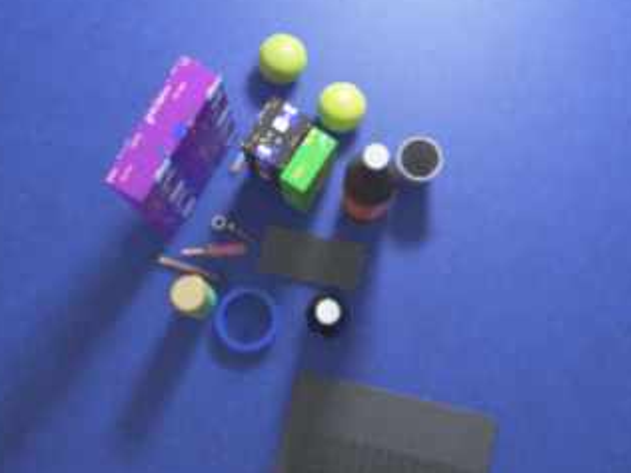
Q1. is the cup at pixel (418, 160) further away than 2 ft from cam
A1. yes

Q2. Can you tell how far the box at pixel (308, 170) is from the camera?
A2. The box at pixel (308, 170) sits about 4.5 ft away.

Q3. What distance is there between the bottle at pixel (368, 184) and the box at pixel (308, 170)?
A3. About 0.3 ft apart.

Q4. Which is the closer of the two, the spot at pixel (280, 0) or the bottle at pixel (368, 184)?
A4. Closer: the bottle at pixel (368, 184)

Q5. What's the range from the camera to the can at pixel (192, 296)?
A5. The can at pixel (192, 296) sits about 4.5 ft away.

